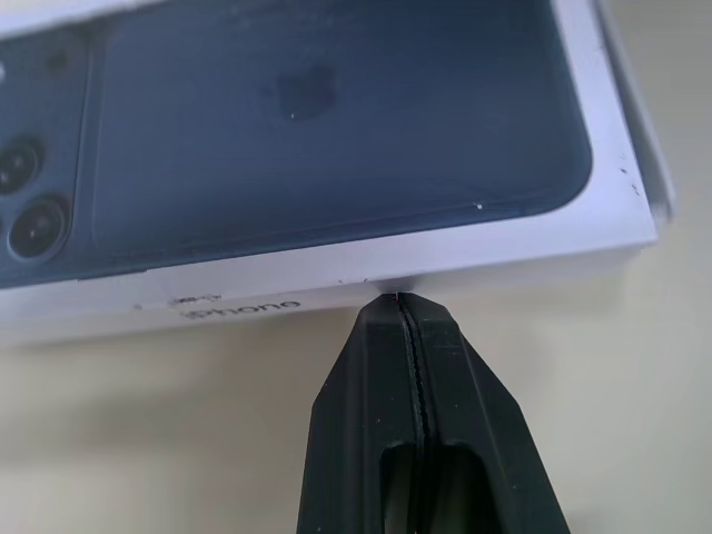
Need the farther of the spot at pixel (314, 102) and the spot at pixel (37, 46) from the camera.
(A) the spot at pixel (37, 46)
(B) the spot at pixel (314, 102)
(A) the spot at pixel (37, 46)

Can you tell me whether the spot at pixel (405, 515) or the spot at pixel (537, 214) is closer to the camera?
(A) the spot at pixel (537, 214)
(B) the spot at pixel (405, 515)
(B) the spot at pixel (405, 515)

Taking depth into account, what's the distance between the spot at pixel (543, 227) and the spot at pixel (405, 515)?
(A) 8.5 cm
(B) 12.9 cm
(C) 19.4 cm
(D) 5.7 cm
(D) 5.7 cm

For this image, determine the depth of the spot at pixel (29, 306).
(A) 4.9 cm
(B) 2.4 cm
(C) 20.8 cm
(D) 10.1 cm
(D) 10.1 cm

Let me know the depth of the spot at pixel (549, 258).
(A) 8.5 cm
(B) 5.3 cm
(A) 8.5 cm

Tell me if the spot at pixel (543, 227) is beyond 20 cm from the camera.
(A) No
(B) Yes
(A) No

